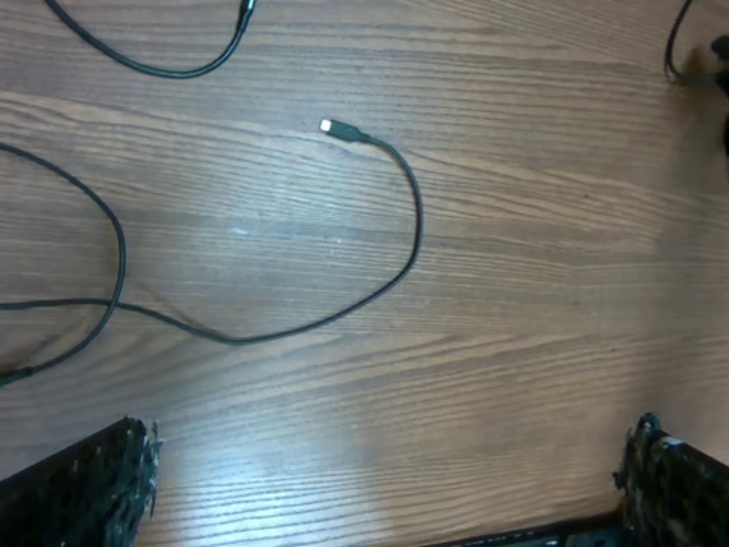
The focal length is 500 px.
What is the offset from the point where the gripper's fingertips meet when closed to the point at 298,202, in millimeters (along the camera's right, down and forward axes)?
(-57, -91, 307)

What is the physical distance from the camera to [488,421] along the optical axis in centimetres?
47.6

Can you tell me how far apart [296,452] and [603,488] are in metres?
0.35

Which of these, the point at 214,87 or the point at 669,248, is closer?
the point at 214,87

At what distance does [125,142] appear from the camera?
0.36m

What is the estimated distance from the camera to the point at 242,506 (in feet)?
1.35

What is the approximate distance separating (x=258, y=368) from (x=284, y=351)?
24 millimetres

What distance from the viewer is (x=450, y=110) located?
434 millimetres

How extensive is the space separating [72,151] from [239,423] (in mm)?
235

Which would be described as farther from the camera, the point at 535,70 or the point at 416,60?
the point at 535,70

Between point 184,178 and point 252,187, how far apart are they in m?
0.05

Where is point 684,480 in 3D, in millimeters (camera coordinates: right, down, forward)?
(52, 34, 76)

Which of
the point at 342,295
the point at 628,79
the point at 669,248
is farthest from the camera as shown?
the point at 669,248

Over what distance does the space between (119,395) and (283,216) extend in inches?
7.14

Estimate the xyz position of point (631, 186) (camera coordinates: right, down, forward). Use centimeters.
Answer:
(28.3, -9.3, 50.4)

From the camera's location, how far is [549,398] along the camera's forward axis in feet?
1.63

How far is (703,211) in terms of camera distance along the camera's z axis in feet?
1.77

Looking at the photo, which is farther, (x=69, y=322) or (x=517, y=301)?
(x=517, y=301)

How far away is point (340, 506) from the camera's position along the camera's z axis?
0.44m

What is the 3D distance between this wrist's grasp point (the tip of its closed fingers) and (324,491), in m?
0.37

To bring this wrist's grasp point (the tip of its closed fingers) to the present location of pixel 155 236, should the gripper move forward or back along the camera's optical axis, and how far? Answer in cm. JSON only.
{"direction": "forward", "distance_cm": 27.8}

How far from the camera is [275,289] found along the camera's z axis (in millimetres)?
403

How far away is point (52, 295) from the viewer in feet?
1.17

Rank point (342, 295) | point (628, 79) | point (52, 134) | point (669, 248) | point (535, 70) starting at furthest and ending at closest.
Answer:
point (669, 248) → point (628, 79) → point (535, 70) → point (342, 295) → point (52, 134)

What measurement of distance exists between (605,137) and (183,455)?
1.601ft

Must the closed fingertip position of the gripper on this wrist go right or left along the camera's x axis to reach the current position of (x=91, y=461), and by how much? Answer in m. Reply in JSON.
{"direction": "left", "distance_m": 0.048}

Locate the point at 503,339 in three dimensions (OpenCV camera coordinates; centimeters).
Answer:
(13.6, 6.4, 47.3)
